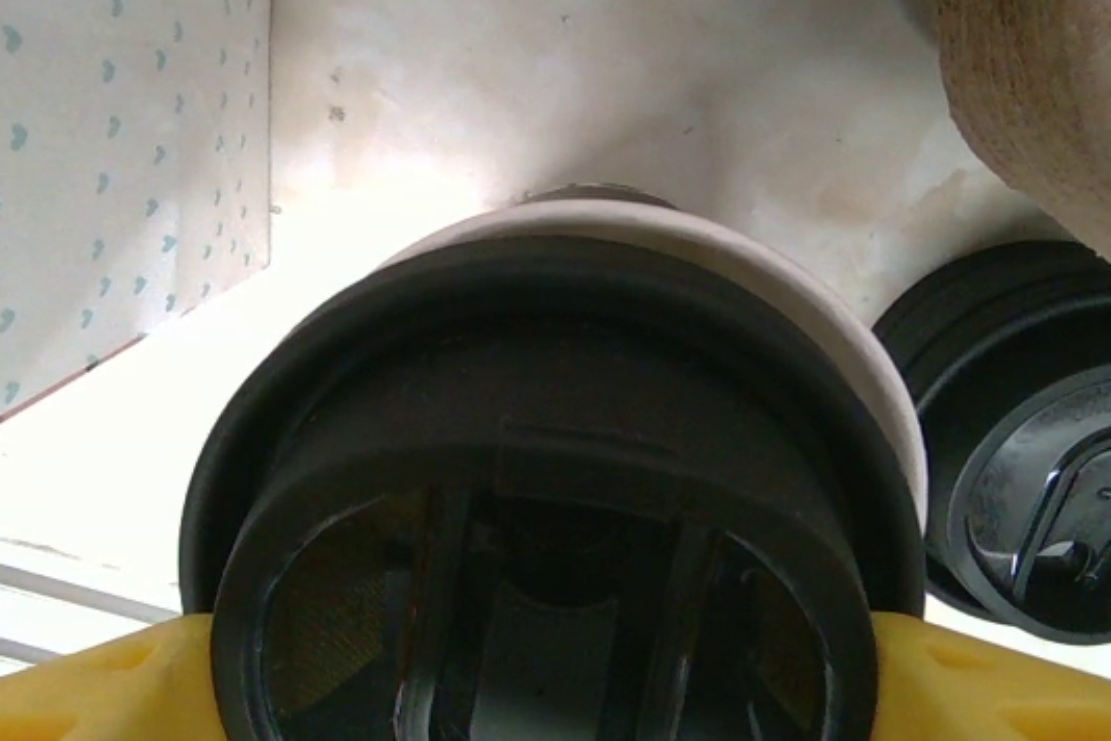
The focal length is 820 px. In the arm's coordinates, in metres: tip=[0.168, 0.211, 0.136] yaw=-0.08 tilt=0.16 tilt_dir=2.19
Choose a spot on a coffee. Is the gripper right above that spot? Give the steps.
Coffee: pixel (556, 612)
Spot straight below the gripper: (540, 659)
Error right in the image ≈ 0.003 m
Error up in the image ≈ 0.014 m
Image right, in the arm's axes = (cos(yaw), sin(yaw)) = (cos(-0.08), sin(-0.08)) = (0.997, -0.080)
Image up, in the arm's axes = (-sin(yaw), cos(yaw)) = (0.080, 0.997)
Move = error right * image right + error up * image up = 0.003 * (0.997, -0.080) + 0.014 * (0.080, 0.997) = (0.004, 0.014) m
Goal = tip + move = (0.168, 0.211) + (0.004, 0.014) = (0.172, 0.225) m
Length of the move = sqrt(0.004^2 + 0.014^2) = 0.015 m
Lined up (within 0.02 m)? 0.015 < 0.02, so yes
